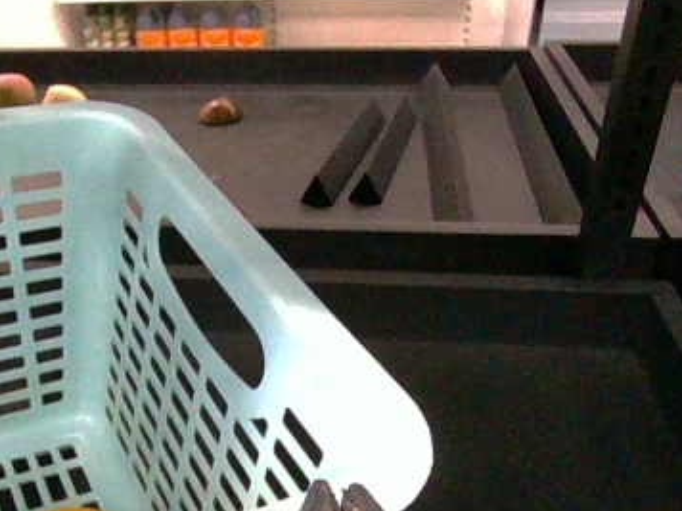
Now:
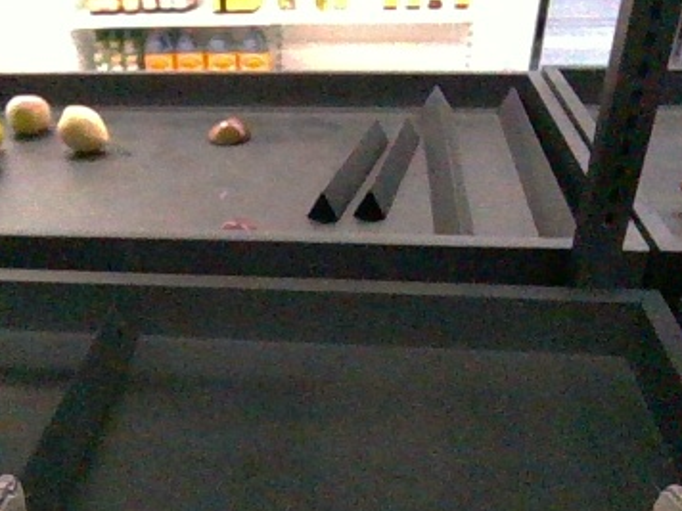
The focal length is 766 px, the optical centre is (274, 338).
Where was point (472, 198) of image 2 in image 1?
[472, 180]
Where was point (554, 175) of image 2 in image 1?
[558, 156]
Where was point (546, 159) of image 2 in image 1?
[549, 140]
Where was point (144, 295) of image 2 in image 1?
hidden
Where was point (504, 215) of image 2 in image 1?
[506, 199]
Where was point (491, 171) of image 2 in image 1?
[492, 152]
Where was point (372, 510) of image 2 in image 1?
out of view
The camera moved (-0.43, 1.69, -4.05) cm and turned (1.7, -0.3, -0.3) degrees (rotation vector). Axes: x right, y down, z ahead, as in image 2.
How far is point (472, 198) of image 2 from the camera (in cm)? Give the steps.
Match in image 1: (472, 180)
Lens distortion: small
Without the rotation = (472, 180) rotated by (-1.7, 0.3, 0.3) degrees = (476, 204)
Parallax in y = 204 - 198 = 6 px, too small to triangulate
Estimated depth ≈ 117.3 cm
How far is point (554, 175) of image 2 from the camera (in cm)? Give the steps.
Match in image 1: (558, 156)
Lens distortion: small
Without the rotation = (558, 156) rotated by (-1.7, 0.3, 0.3) degrees = (562, 181)
Parallax in x = 562 - 554 = 8 px, too small to triangulate
Estimated depth ≈ 118.1 cm
